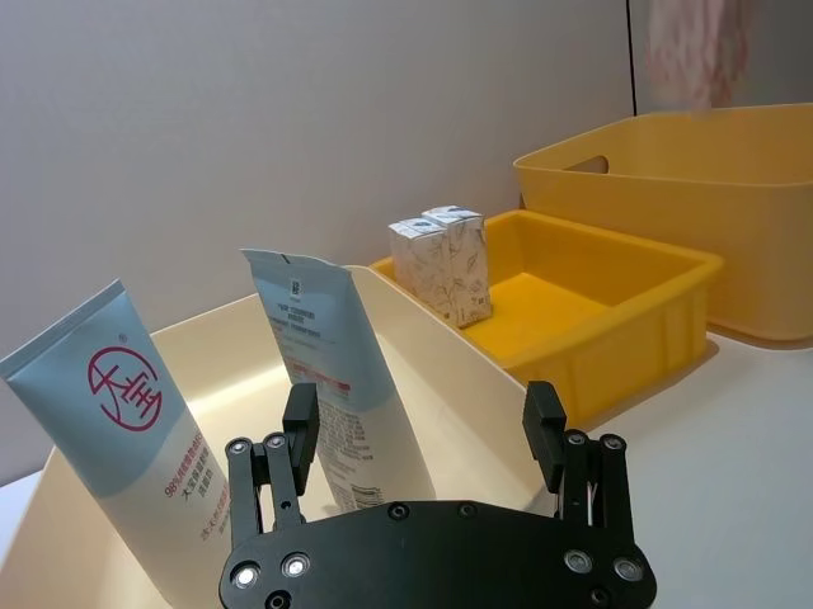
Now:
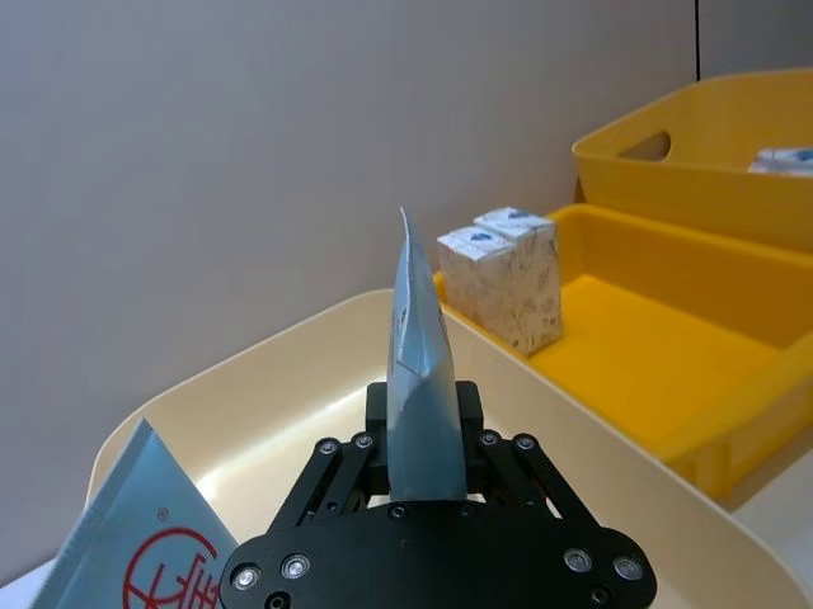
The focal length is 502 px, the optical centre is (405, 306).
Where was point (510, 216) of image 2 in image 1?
[449, 210]
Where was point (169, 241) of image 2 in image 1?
[166, 208]
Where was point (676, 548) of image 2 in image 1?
[511, 436]
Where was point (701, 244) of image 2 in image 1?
[599, 238]
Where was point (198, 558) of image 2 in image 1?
[143, 375]
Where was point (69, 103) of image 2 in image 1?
[99, 92]
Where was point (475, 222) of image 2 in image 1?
[422, 215]
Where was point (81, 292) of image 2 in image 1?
[92, 241]
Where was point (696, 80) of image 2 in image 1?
[633, 115]
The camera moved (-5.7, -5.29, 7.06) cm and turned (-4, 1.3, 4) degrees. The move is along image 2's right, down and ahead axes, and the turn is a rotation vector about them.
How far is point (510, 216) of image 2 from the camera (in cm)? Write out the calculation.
In image 1: (449, 210)
Lens distortion: small
With the camera's turn undone = (449, 210) rotated by (4, -1.3, -4) degrees = (430, 171)
Parallax in x = 430 - 510 = -80 px
Pixels from centre = 430 - 405 = 25 px
Depth = (focal length · move right - pixels from centre · move ahead) / parallax = (502 · (-5.7) - 25 · 7.06) / (-80) = (-2861.4 - 176.5) / (-80) = -3037.9 / (-80) = 38.0 cm
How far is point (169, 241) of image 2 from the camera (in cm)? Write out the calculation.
In image 1: (166, 208)
Lens distortion: small
With the camera's turn undone = (166, 208) rotated by (4, -1.3, -4) degrees = (140, 188)
Parallax in y = 188 - 241 = -53 px
Pixels from centre = 188 - 306 = -118 px
Depth = (focal length · move down - pixels from centre · move ahead) / parallax = (502 · (-5.29) - (-118) · 7.06) / (-53) = (-2655.58 - (-833.08)) / (-53) = -1822.5 / (-53) = 34.4 cm
